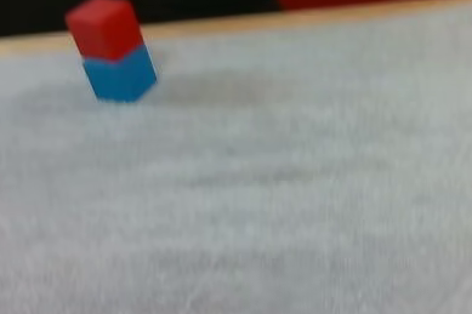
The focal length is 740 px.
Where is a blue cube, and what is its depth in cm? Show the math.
Location: (119, 80)
Opposite edges: (91, 84), (153, 68)
Apparent size = √((153 - 91)² + (84 - 68)²) = 64 px
True size ≈ 5.5 cm
Distance = focal length × true size / apparent size = 740 × 5.5 / 64 = 63.6 cm
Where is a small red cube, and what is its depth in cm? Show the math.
Location: (103, 26)
Opposite edges: (75, 42), (134, 13)
Apparent size = √((134 - 75)² + (42 - 13)²) = 66 px
True size ≈ 5.4 cm
Distance = focal length × true size / apparent size = 740 × 5.4 / 66 = 60.5 cm
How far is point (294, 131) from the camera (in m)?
0.587
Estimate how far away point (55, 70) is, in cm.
70.8
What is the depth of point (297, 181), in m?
0.539
